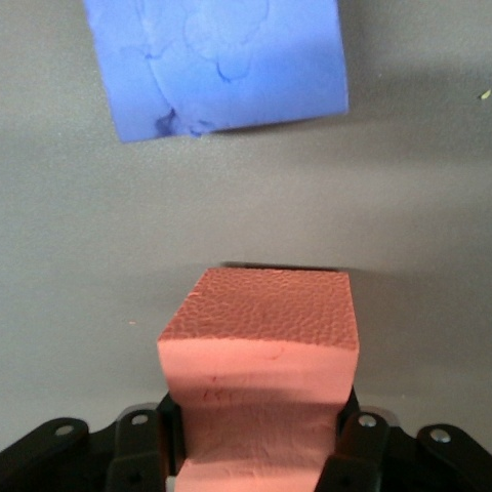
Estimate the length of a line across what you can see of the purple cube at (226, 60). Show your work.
True size ≈ 6.0 cm
Edge pixels: (100, 71), (342, 50)
Size in the image = sqrt((342 - 100)^2 + (71 - 50)^2) = 243 px
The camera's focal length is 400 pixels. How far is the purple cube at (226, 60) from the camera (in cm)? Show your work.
Distance = focal length * true size / size in the image = 400 * 6.0 / 243 = 9.9 cm
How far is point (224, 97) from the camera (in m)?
0.10
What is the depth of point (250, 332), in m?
0.12
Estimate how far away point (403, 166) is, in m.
0.16
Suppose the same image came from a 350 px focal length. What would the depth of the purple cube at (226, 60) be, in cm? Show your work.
Distance = focal length * true size / size in the image = 350 * 6.0 / 243 = 8.6 cm
